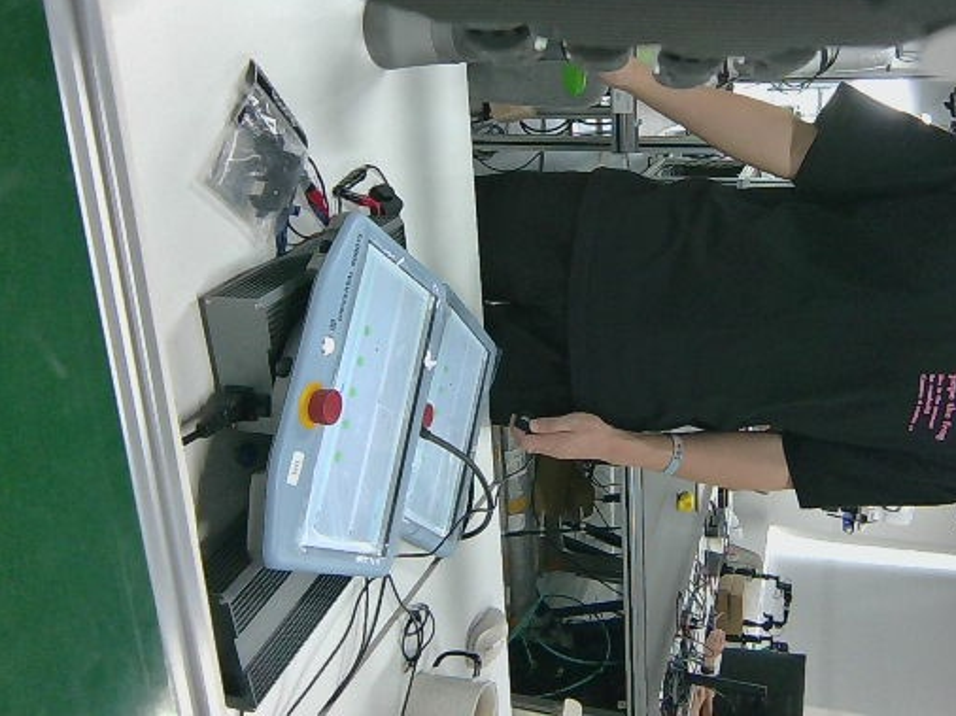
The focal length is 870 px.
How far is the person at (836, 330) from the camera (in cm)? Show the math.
Physical size ≈ 54.1 cm
Edge pixels: (815, 506), (865, 96)
Size in the image = √((865 - 815)² + (506 - 96)²) = 413 px
Distance = focal length × physical size / size in the image = 870 × 54.1 / 413 = 114.0 cm
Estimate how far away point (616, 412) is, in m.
1.167
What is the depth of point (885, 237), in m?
1.075
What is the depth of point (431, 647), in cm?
114.9
